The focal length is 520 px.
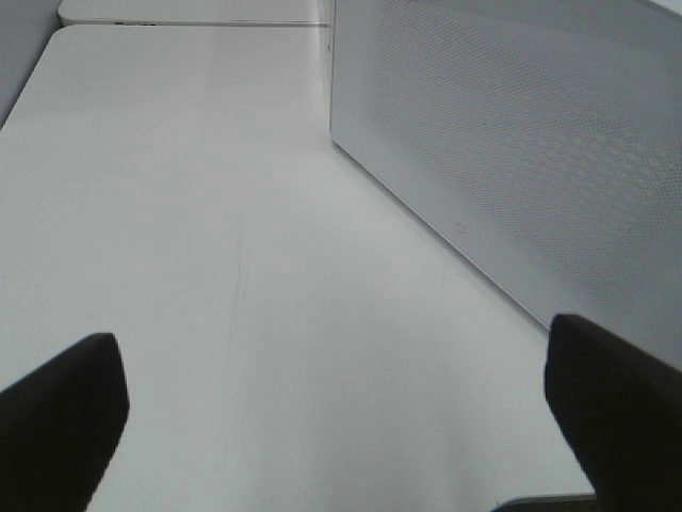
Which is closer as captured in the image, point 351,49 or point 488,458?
point 488,458

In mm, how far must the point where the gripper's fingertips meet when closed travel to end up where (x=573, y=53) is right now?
244

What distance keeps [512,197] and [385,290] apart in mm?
122

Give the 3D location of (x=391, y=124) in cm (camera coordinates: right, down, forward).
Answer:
(4.5, -9.1, 44.5)

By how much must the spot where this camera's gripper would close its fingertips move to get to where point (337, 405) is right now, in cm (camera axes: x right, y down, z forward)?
(-0.1, 8.7, 24.1)

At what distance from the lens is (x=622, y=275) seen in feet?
1.059

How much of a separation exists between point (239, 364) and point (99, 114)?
1.112 ft

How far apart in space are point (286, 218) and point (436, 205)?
0.133 m

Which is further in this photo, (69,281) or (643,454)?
(69,281)

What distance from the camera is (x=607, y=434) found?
9.9 cm

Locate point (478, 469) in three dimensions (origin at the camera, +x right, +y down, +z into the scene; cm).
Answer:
(8.9, 15.1, 33.7)

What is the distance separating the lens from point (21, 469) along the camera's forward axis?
0.084 metres

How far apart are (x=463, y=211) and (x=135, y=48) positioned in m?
0.461

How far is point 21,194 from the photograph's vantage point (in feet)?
1.599

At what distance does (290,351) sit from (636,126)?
263mm

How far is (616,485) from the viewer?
9.8 centimetres

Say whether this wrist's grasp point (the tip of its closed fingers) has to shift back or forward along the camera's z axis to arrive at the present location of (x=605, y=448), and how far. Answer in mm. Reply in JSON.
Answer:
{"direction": "back", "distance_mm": 20}

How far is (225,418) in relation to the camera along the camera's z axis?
0.356 metres

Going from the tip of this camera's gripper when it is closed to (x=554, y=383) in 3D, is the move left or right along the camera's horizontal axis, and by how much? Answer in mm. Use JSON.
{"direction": "right", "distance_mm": 49}

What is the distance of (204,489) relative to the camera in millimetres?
328

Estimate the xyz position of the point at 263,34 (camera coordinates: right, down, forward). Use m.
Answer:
(-0.095, -0.250, 0.668)

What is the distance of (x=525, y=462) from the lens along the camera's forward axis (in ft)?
1.117

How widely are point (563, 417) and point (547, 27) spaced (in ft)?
0.795

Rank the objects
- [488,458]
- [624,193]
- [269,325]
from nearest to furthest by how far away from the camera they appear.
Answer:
[624,193] → [488,458] → [269,325]

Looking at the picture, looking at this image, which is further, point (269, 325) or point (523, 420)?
point (269, 325)

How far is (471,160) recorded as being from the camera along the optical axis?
0.386m

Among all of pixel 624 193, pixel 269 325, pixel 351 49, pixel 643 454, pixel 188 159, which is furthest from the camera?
pixel 188 159
